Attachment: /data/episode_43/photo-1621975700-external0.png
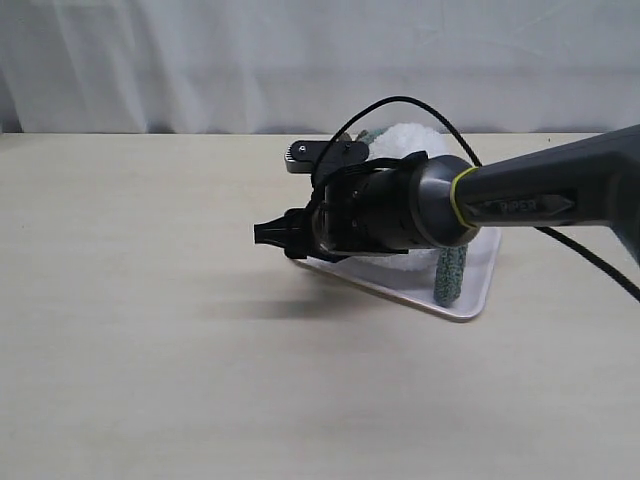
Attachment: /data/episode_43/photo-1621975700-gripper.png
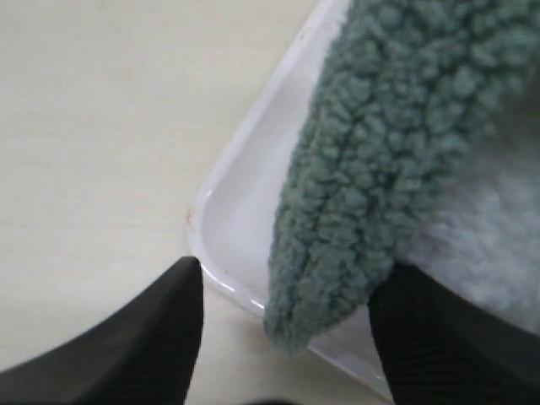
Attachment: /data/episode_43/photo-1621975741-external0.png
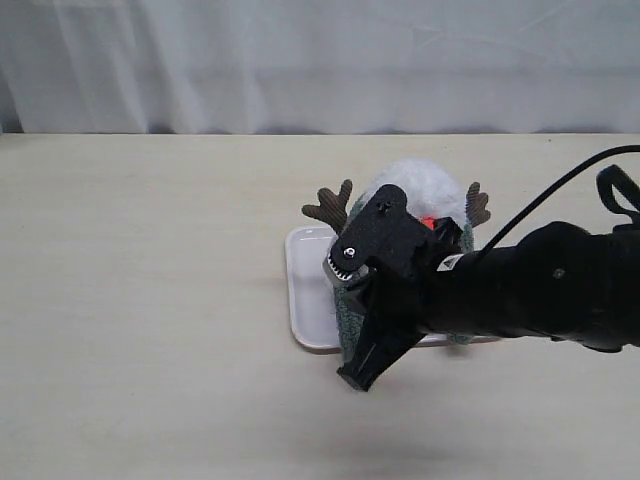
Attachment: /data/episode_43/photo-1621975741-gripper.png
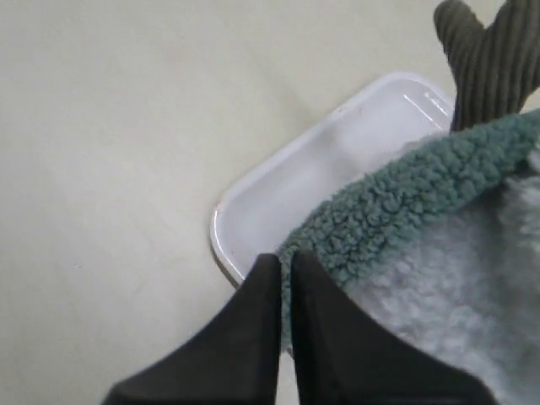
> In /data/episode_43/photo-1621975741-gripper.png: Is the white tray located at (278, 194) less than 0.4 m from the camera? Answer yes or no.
Yes.
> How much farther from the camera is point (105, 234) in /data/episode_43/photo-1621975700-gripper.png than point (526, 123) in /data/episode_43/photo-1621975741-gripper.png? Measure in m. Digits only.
0.07
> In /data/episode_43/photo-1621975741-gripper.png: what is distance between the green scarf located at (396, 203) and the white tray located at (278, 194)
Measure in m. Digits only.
0.12
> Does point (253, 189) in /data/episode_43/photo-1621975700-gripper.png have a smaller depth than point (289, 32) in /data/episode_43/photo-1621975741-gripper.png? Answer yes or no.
Yes.
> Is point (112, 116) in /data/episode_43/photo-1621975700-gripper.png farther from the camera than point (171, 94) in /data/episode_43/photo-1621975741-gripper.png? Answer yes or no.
No.
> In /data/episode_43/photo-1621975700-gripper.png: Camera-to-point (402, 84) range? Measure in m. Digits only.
0.07
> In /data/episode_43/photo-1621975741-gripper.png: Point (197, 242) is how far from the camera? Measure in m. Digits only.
0.23
